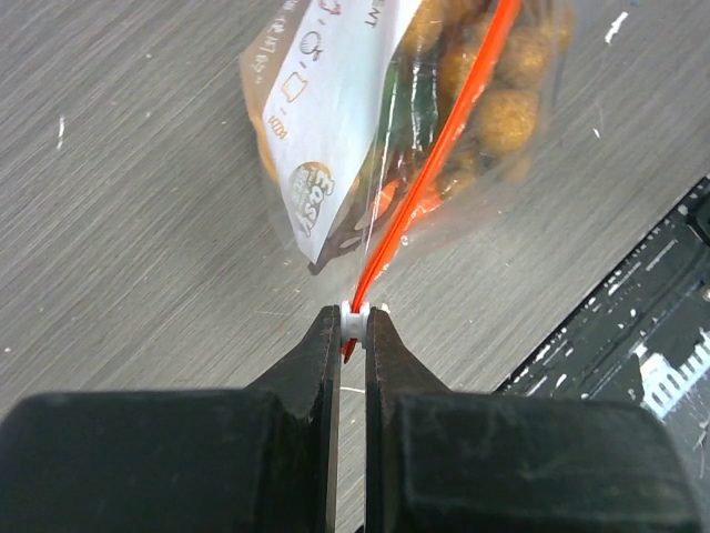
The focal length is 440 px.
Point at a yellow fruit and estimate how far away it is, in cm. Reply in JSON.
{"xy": [506, 113], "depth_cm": 17.7}
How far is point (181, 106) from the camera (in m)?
0.32
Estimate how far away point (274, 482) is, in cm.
4.2
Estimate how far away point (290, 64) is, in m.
0.17
